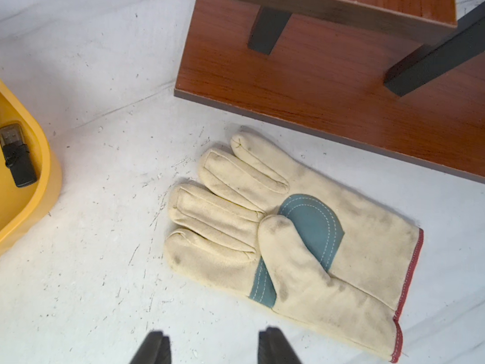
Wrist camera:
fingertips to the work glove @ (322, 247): 22.7 centimetres.
